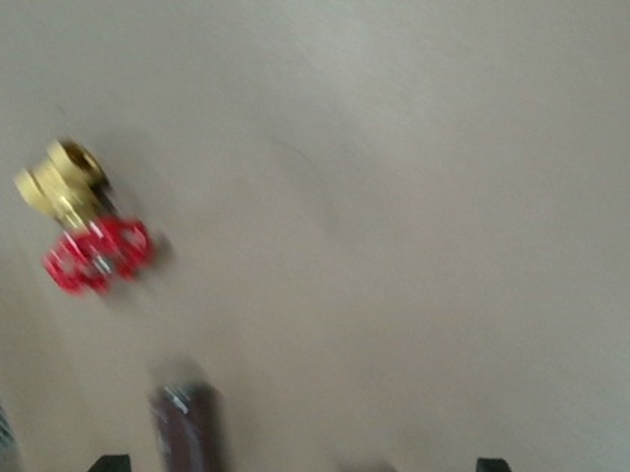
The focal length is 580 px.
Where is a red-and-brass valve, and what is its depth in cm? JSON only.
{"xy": [99, 248], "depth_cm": 27.2}
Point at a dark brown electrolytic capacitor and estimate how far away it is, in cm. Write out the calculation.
Position in the image: (187, 409)
Opposite edges: (162, 453), (222, 446)
Apparent span = √((222 − 162)² + (453 − 446)²) = 60 px
Real span ≈ 3.1 cm
Depth = focal length × real span ÷ apparent span = 580 × 3.1 ÷ 60 = 30.0 cm
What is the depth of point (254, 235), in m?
0.302
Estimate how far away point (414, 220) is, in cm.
28.8
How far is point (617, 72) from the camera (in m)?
0.266
